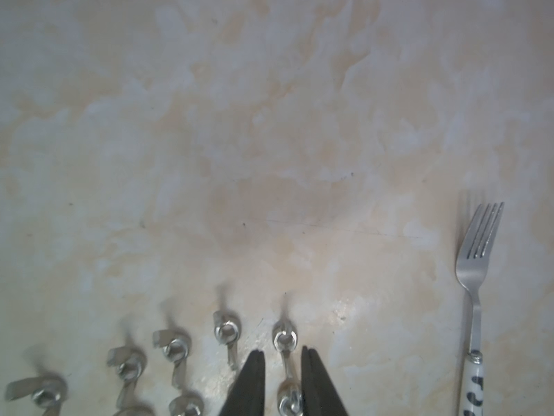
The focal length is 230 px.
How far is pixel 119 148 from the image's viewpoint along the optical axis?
132 millimetres

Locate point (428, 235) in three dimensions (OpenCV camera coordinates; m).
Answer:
(0.098, 0.017, 0.146)

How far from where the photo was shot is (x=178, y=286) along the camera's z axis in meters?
0.139

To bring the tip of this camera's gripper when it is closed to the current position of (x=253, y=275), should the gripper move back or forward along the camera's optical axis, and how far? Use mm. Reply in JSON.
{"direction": "forward", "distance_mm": 49}

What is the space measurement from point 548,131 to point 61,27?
0.946ft

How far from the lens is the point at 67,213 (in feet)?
0.436

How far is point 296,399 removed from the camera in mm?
147

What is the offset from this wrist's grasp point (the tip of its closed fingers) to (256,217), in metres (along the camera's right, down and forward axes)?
(-0.020, -0.048, 0.046)

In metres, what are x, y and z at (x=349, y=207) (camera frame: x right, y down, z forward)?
(0.045, 0.000, 0.142)

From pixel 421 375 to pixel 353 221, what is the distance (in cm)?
11.3

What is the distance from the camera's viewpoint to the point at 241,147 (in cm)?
13.5

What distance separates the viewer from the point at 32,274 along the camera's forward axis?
0.441 feet

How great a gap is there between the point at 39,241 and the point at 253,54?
15.3 cm

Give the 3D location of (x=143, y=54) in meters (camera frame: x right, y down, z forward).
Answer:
(-0.071, -0.076, 0.129)

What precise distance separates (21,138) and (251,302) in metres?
0.150

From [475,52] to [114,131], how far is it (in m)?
0.213

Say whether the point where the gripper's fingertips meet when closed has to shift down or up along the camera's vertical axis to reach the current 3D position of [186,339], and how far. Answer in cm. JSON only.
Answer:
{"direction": "down", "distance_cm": 2.0}

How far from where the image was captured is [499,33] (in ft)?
0.454

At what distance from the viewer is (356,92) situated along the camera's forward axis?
136 millimetres

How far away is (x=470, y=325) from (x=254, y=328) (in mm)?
148

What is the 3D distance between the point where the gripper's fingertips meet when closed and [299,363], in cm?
6.8

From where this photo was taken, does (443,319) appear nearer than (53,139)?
No

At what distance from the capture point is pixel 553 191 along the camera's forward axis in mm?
149

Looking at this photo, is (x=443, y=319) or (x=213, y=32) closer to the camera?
(x=213, y=32)
